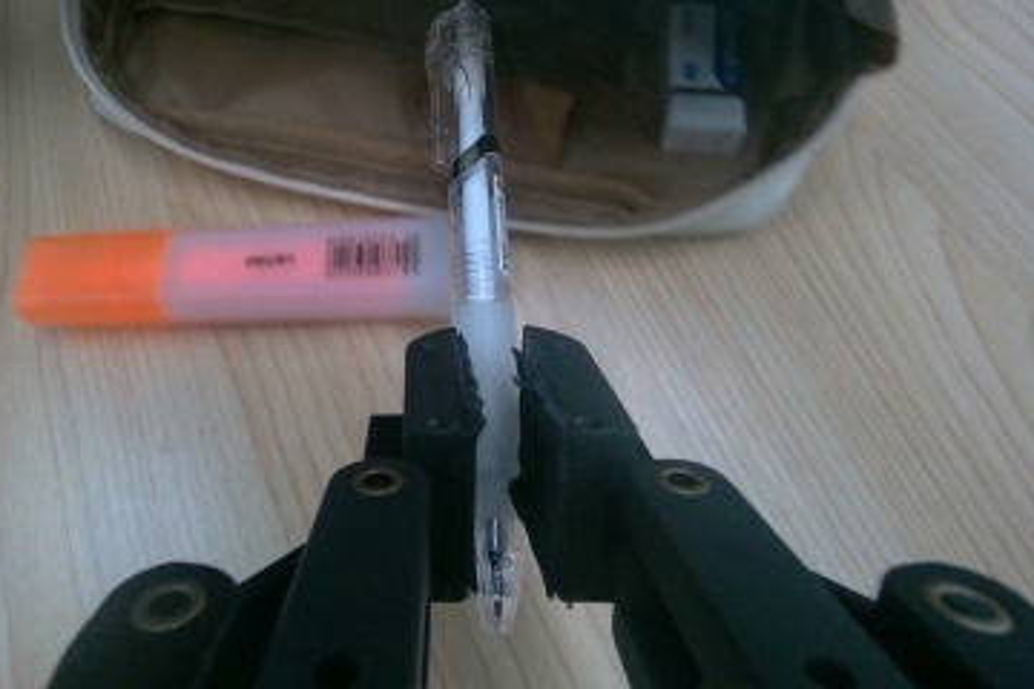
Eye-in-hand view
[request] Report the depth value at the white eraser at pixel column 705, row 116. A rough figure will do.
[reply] About 0.15 metres from the camera.
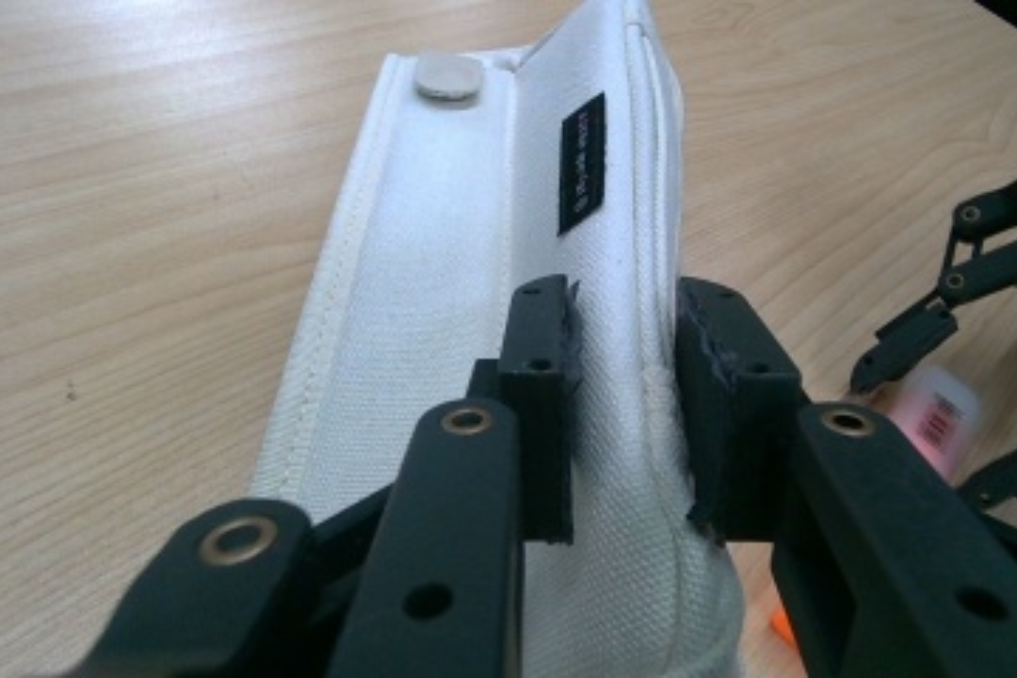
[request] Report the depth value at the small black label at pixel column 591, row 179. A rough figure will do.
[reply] About 0.14 metres from the camera.
